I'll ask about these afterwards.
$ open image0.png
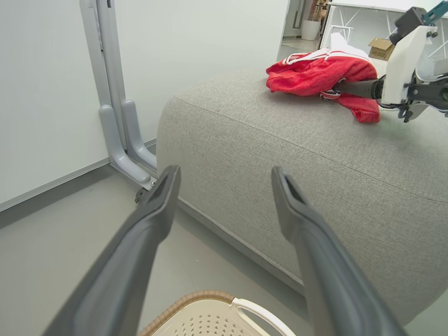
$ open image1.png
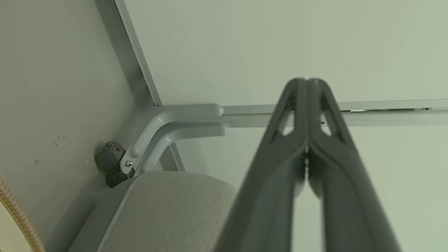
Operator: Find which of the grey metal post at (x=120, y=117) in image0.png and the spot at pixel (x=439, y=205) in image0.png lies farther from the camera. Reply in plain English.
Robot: The farther one is the grey metal post at (x=120, y=117) in image0.png.
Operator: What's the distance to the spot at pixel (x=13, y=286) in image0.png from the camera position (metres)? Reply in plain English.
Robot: Roughly 0.444 m from the viewpoint.
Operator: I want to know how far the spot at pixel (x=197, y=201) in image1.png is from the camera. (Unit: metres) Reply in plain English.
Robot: The depth is 0.788 m.
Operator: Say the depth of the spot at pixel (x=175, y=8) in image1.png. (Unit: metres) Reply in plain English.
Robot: The camera is 0.828 m from the spot at pixel (x=175, y=8) in image1.png.
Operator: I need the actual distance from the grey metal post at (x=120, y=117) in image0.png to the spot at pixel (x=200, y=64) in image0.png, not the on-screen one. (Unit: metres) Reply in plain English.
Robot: 0.373 m or so.
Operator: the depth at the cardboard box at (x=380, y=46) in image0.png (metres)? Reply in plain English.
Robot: It's 2.878 m away.
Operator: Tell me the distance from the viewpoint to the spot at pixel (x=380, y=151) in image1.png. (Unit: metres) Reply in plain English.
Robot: That's 0.978 m.
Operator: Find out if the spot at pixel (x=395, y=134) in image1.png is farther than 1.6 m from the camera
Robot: Nope.
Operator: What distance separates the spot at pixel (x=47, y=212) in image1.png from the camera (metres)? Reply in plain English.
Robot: Close to 0.775 m.
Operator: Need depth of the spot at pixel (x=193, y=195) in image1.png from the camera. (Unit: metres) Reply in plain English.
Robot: Depth: 0.807 m.
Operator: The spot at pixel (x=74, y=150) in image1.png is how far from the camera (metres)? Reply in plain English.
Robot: Somewhere near 0.847 m.
